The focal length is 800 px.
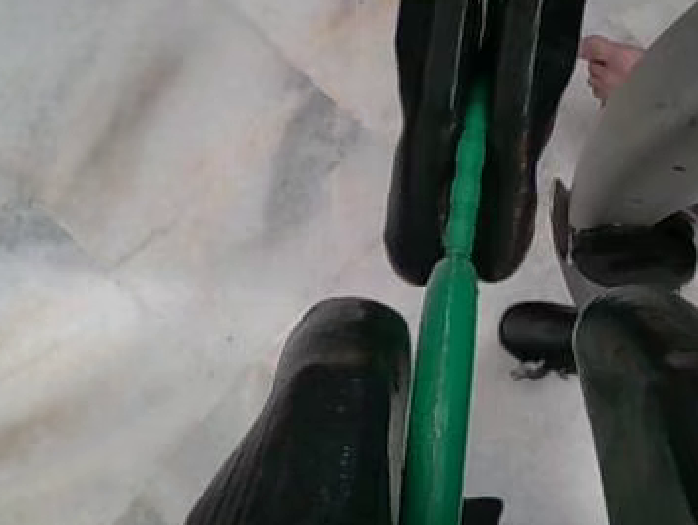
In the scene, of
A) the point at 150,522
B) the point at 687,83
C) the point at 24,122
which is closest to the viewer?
the point at 687,83

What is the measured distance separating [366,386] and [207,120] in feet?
2.872

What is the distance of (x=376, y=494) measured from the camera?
0.203ft

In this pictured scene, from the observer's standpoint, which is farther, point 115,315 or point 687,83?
point 115,315

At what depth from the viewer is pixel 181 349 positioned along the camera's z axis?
84.2 centimetres

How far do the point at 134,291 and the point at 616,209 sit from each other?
571 mm

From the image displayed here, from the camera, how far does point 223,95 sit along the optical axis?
3.034 feet

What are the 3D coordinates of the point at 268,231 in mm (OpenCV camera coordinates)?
(-85, -34, 872)

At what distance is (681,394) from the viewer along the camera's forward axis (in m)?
0.071

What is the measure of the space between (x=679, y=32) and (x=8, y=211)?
76.6 centimetres

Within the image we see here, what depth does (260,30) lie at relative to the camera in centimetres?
94.6

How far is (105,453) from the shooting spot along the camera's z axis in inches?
32.22

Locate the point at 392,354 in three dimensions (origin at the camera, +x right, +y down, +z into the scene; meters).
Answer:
(0.004, 0.009, 0.080)

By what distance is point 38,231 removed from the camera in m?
0.894

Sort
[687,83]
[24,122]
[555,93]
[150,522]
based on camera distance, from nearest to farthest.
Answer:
[555,93]
[687,83]
[150,522]
[24,122]

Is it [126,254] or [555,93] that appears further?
[126,254]

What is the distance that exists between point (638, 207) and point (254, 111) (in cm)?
57.3

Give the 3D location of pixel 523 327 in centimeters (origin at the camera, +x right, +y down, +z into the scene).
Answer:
(17.9, 6.7, 79.8)

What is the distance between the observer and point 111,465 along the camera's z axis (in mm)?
814

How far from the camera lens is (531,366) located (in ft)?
2.622

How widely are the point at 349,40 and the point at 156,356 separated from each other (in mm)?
417

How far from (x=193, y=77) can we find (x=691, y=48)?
2.299 feet
